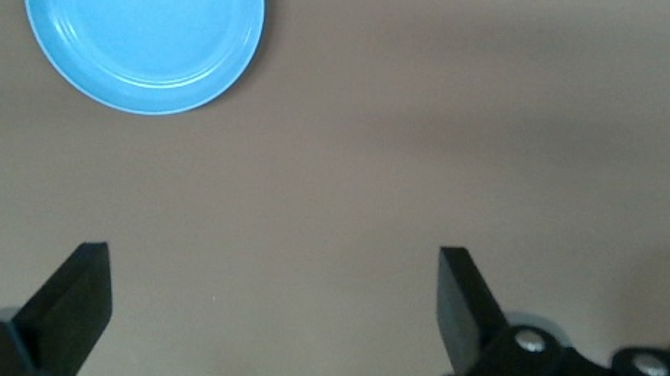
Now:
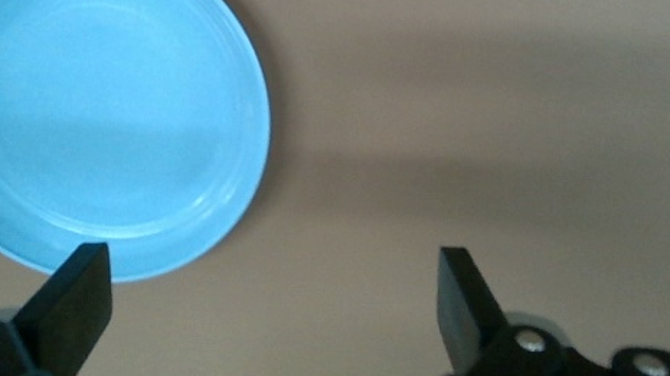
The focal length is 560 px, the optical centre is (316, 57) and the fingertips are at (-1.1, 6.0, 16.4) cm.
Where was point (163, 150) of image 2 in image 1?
[191, 28]
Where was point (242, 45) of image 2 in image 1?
out of view
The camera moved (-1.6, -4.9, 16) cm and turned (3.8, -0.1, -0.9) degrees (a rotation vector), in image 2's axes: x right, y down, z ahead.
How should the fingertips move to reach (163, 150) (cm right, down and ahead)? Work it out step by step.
In image 1: (191, 28)
Lens distortion: small
With the camera's turn undone = (191, 28) rotated by (-3.8, 0.1, 0.9) degrees = (192, 63)
Disparity in y = 63 - 150 = -87 px
Pixels from centre = 63 - 57 = 6 px
Depth = (focal length * move down - pixels from centre * move ahead) / disparity = (560 * (-4.9) - 6 * 16) / (-87) = (-2744 - 96) / (-87) = -2840 / (-87) = 32.6 cm
Right of the camera = (x - centre x) * depth / focal length = (163 - 316) * 32.6 / 560 = -8.9 cm
Down from the camera = (y - centre y) * depth / focal length = (150 - 57) * 32.6 / 560 = 5.4 cm
Offset = (right, down, depth) - fingertips = (-8.9, 5.4, 32.6) - (-1.1, 6.0, 16.4) = (-7.8, -0.6, 16.2) cm
Between the fingers? no
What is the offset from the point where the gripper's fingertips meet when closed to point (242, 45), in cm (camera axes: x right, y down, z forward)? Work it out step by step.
In image 1: out of view, so can't triangulate
Depth: about 29.5 cm
Right of the camera = (x - centre x) * depth / focal length = (242 - 316) * 29.5 / 560 = -3.9 cm
Down from the camera = (y - centre y) * depth / focal length = (45 - 57) * 29.5 / 560 = -0.6 cm
Offset = (right, down, depth) - fingertips = (-3.9, -0.6, 29.5) - (-1.1, 6.0, 16.4) = (-2.8, -6.6, 13.1) cm
Between the fingers? no
